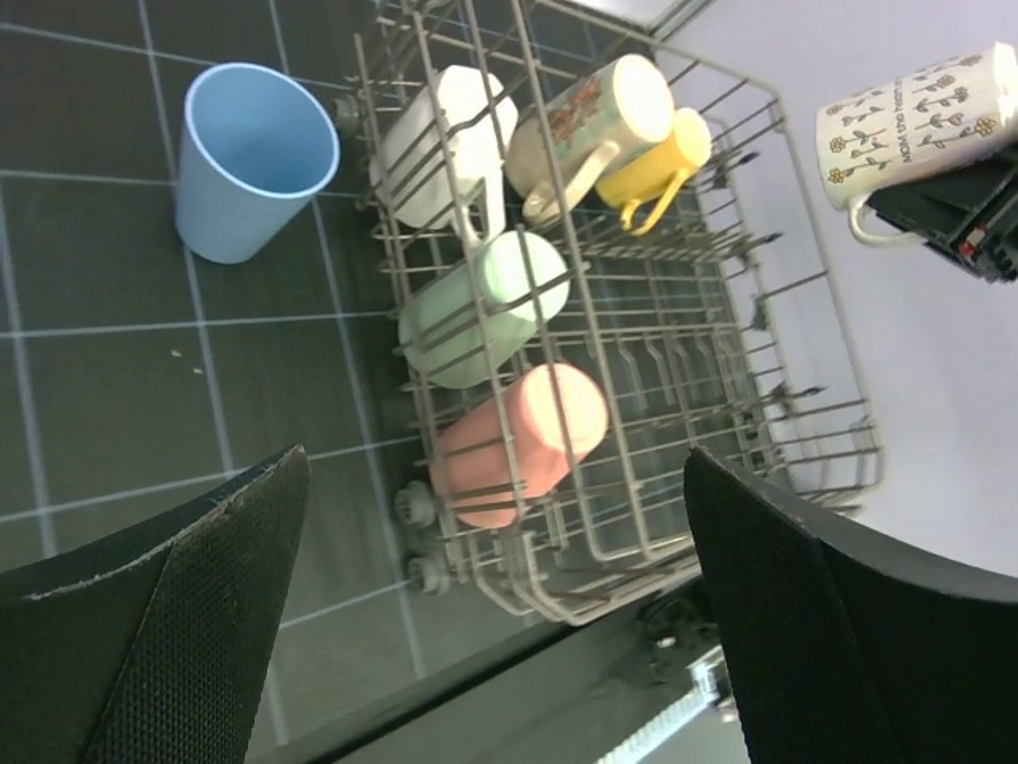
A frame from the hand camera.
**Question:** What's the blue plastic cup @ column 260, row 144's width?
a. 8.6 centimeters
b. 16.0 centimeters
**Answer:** a.

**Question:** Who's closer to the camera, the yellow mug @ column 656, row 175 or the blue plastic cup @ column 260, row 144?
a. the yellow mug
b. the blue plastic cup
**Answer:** b.

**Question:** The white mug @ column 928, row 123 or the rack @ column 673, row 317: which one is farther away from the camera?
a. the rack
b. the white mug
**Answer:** a.

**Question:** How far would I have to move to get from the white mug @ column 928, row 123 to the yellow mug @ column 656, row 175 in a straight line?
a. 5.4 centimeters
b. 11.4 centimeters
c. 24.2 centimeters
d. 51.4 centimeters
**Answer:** c.

